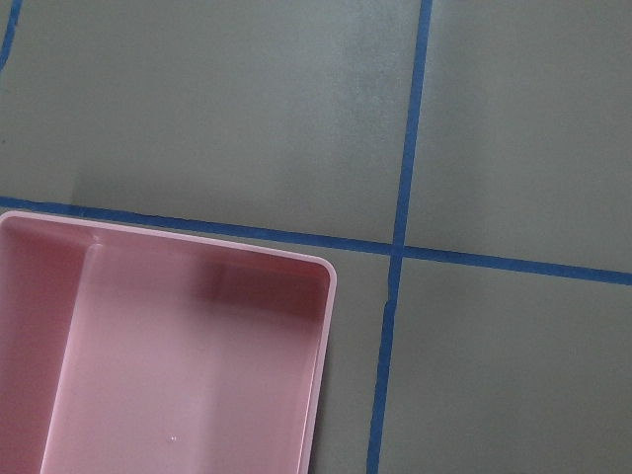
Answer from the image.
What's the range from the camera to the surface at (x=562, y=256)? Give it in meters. 0.390 m
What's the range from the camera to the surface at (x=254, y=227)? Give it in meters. 0.412 m
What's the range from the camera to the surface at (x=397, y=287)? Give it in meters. 0.397 m
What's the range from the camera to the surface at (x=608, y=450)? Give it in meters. 0.369 m
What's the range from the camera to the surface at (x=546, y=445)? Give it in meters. 0.373 m
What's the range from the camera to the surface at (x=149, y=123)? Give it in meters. 0.431 m
